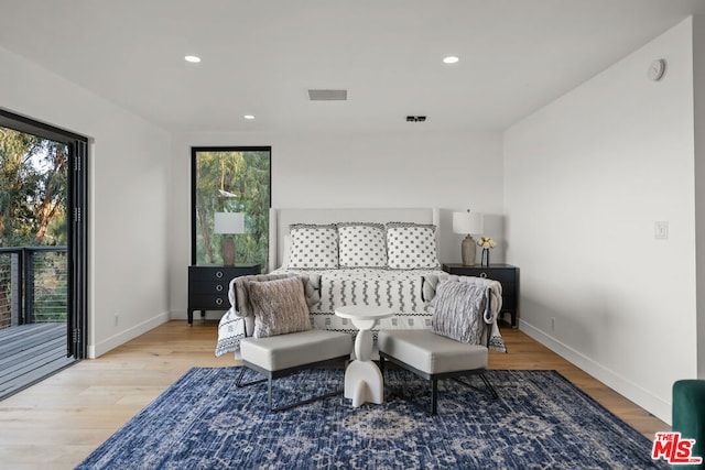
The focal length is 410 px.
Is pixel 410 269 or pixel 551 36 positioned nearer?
pixel 551 36

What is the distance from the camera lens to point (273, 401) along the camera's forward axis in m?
2.81

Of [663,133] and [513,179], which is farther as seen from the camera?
[513,179]

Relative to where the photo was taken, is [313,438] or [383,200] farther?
[383,200]

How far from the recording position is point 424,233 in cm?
480

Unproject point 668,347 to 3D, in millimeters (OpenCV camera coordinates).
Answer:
(1937, 690, 2537)

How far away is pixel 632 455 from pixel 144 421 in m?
2.73

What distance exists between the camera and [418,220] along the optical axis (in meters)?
5.21

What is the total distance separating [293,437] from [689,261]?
8.13ft

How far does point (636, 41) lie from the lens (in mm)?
2697

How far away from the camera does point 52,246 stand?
3.62 metres

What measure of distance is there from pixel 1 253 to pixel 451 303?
3.68 m

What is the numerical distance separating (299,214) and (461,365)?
3130mm

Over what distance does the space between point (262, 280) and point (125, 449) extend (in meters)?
1.38

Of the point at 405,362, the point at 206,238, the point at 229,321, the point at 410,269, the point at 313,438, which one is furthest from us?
the point at 206,238

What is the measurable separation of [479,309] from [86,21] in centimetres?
299

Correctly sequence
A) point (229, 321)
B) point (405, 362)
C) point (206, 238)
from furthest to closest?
point (206, 238)
point (229, 321)
point (405, 362)

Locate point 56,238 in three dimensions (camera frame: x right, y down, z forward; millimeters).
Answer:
(-2577, 29, 3602)

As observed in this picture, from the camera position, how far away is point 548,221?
4.12 metres

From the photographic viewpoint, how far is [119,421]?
2523 millimetres

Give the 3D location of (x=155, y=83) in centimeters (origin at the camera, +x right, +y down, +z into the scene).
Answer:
(-164, -127, 345)

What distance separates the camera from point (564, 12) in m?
2.32

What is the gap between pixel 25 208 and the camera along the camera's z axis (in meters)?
3.30
